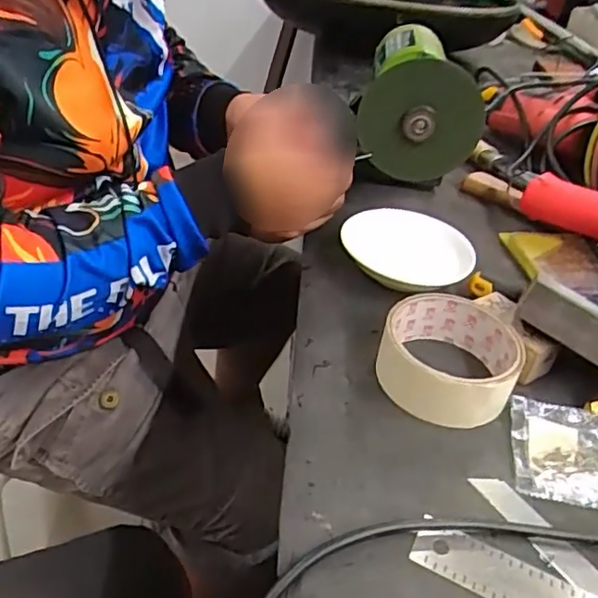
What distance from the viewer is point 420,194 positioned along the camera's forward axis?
616 mm

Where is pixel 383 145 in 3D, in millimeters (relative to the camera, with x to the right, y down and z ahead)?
(73, -133, 534)

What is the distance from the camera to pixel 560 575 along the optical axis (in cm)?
30.1

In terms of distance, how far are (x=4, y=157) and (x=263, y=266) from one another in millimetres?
472

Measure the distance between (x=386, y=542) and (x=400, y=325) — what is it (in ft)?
0.494

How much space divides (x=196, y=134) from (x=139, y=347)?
0.755 ft

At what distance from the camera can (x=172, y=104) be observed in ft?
2.257

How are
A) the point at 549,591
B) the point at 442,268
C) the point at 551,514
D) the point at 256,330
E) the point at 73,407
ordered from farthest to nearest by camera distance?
the point at 256,330
the point at 73,407
the point at 442,268
the point at 551,514
the point at 549,591

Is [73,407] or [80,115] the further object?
[73,407]

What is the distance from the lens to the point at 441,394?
35.7cm

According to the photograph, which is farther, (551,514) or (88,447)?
(88,447)

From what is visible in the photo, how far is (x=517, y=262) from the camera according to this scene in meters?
0.530

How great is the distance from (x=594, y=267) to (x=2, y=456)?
590mm

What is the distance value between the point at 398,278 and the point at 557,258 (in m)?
0.172

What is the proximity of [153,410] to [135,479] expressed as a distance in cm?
6.9

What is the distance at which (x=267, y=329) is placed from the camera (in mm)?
992

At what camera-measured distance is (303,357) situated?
0.408 m

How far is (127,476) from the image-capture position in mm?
613

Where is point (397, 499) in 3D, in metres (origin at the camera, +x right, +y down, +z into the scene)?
(0.052, 0.106, 0.324)

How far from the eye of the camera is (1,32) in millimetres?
412

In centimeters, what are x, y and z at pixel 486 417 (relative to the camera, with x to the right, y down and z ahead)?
(11.3, 7.1, 37.0)

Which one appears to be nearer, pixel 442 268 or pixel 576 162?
pixel 442 268

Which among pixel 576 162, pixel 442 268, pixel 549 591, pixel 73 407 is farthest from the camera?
pixel 576 162
